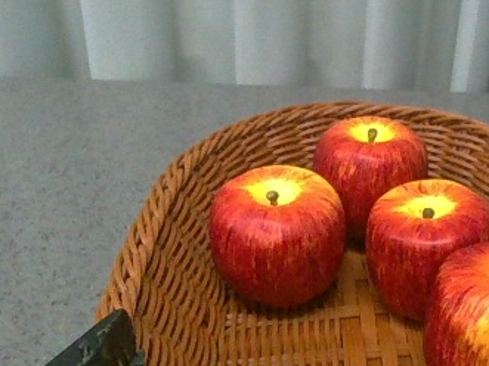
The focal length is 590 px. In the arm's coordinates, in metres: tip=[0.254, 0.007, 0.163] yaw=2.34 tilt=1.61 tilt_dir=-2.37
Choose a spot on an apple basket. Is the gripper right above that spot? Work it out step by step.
Apple basket: pixel (172, 214)
Spot straight below the gripper: below the image
Offset right in the image ~ -0.081 m
Offset up in the image ~ 0.183 m
Image right, in the arm's axes = (cos(yaw), sin(yaw)) = (cos(2.34), sin(2.34)) = (-0.696, 0.718)
Image up, in the arm's axes = (-sin(yaw), cos(yaw)) = (-0.718, -0.696)
Move = offset right * image right + offset up * image up = -0.081 * (-0.696, 0.718) + 0.183 * (-0.718, -0.696) = (-0.075, -0.186) m
New position = tip + move = (0.254, 0.007) + (-0.075, -0.186) = (0.179, -0.179) m
Distance to move = sqrt((-0.075)**2 + (-0.186)**2) = 0.201 m
Lined up (within 0.02 m)? 0.201 >= 0.02, so no
